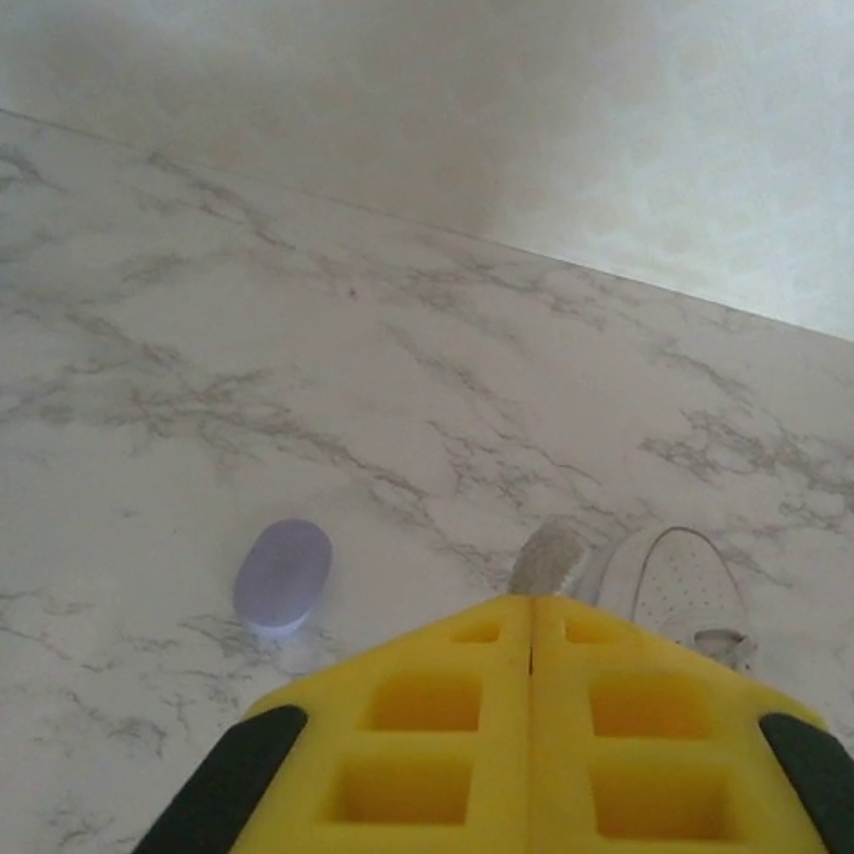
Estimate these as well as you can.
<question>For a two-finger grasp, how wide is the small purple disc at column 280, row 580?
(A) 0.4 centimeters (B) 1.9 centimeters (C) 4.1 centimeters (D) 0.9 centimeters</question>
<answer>(C) 4.1 centimeters</answer>
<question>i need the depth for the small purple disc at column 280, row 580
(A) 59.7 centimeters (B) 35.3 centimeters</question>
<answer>(B) 35.3 centimeters</answer>
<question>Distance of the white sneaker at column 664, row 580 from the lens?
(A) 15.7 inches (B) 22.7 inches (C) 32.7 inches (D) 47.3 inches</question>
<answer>(A) 15.7 inches</answer>
